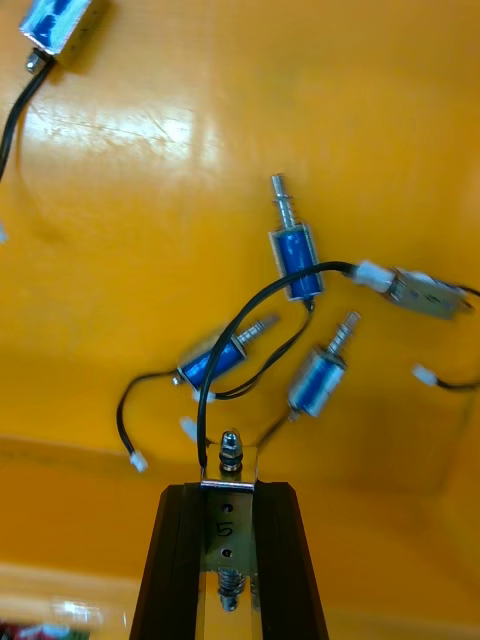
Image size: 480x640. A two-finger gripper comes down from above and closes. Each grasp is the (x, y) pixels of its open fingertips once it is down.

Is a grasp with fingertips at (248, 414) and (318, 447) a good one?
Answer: No

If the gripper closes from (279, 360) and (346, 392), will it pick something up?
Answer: Yes

